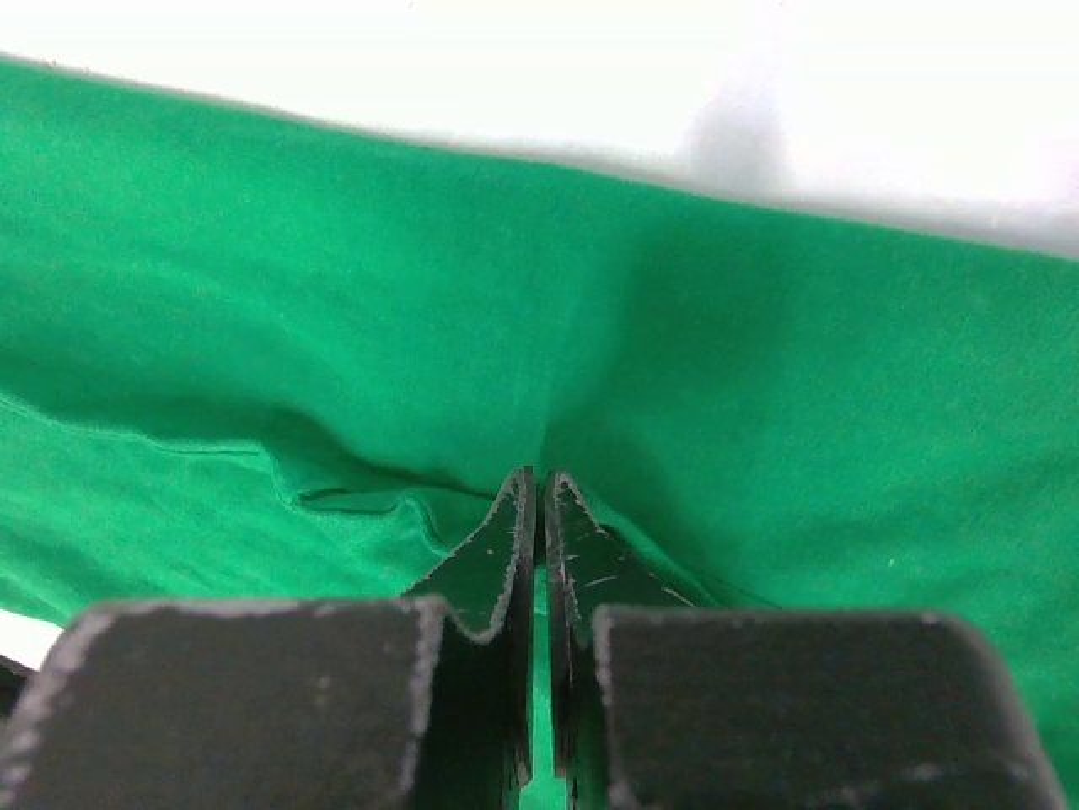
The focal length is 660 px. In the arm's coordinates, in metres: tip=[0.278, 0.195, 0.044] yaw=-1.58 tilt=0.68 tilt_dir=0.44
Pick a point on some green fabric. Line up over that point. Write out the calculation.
Green fabric: at (339, 272)
Going straight down, the gripper lands at: (568, 455)
Gap right in the image: about -0.061 m
Gap up in the image: about 0.044 m
Image right, in the arm's axes = (cos(yaw), sin(yaw)) = (cos(-1.58), sin(-1.58)) = (-0.009, -1.000)
Image up, in the arm's axes = (-sin(yaw), cos(yaw)) = (1.000, -0.009)
Move = gap right * image right + gap up * image up = -0.061 * (-0.009, -1.000) + 0.044 * (1.000, -0.009) = (0.045, 0.061) m
New position = tip + move = (0.278, 0.195) + (0.045, 0.061) = (0.323, 0.256) m
Distance to move = sqrt(0.045^2 + 0.061^2) = 0.076 m
Lined up before the move (within 0.02 m)? 0.076 >= 0.02, so no
